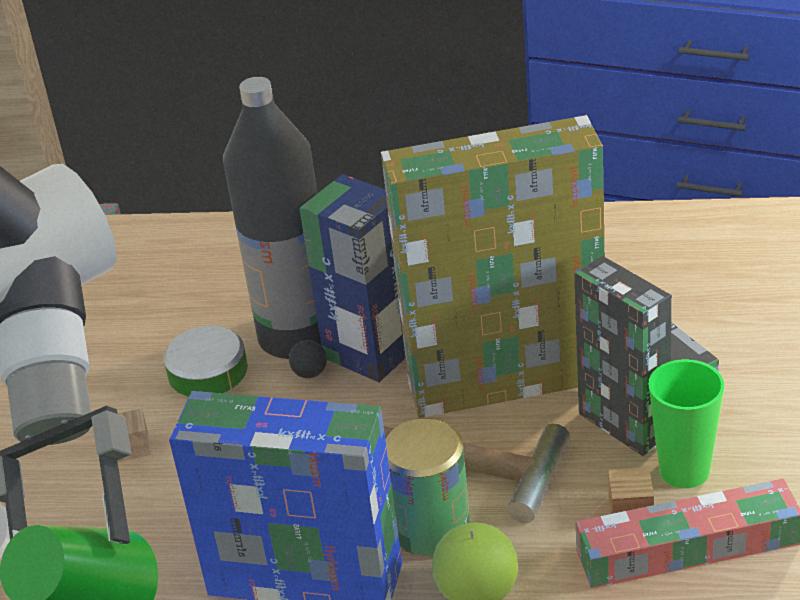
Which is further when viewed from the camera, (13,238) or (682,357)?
(682,357)

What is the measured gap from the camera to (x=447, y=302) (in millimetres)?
1532

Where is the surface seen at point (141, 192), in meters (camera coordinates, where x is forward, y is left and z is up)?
(3.642, 0.586, 0.244)

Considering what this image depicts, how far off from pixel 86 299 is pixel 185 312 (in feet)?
0.40

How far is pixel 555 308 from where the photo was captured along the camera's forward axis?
1.56 m

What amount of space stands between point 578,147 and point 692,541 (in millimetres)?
365

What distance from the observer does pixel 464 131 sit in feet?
12.19

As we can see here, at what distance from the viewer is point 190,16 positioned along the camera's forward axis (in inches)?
168.61

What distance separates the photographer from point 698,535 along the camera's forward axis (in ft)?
4.61

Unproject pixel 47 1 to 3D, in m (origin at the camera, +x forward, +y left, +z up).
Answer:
(4.429, 0.971, 0.823)

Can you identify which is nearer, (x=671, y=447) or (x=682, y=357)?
(x=671, y=447)

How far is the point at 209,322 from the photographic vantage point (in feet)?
5.80

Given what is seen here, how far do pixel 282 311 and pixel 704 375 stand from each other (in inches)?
17.61

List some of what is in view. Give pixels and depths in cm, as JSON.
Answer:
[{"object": "cube", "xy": [629, 489], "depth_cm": 146.0}, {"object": "cup", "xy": [685, 426], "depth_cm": 144.7}]

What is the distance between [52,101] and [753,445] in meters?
2.81

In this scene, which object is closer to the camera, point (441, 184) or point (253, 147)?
point (441, 184)

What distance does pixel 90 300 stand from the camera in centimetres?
182.1

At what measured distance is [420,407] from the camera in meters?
1.61
